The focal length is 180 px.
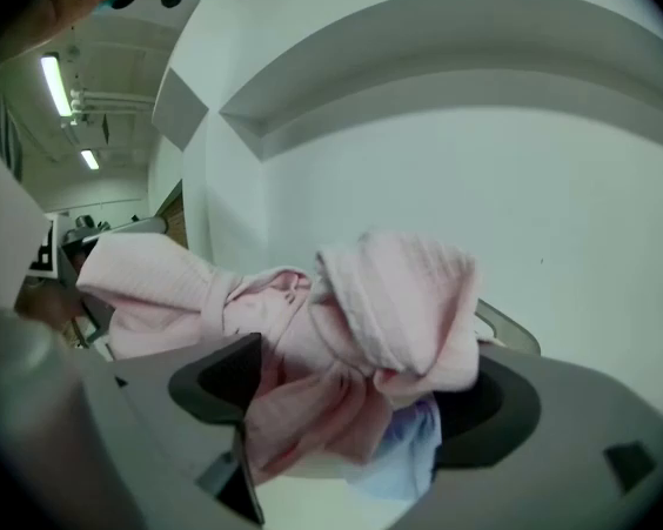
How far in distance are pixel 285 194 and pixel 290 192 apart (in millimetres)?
26

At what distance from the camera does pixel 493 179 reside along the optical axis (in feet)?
0.672

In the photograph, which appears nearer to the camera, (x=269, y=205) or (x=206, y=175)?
(x=206, y=175)

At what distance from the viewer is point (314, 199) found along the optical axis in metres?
0.436

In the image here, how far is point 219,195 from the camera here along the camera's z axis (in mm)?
458

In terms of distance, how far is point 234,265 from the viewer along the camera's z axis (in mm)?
534

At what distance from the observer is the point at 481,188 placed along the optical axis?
0.222 metres

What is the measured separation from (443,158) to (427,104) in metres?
0.113

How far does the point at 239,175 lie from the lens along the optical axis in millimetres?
490

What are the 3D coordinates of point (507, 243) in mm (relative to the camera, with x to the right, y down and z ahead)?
(297, -31, 219)

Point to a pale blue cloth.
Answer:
[407, 442]

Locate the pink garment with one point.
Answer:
(379,308)

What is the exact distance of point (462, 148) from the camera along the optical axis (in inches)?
8.61

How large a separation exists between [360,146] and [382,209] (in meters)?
0.148

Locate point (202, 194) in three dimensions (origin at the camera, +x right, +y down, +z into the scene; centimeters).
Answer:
(-39.0, -20.4, 44.8)

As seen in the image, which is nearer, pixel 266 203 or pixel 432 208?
pixel 432 208

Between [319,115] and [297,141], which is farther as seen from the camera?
[297,141]

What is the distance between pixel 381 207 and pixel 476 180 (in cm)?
18.5

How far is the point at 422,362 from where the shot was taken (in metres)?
0.063
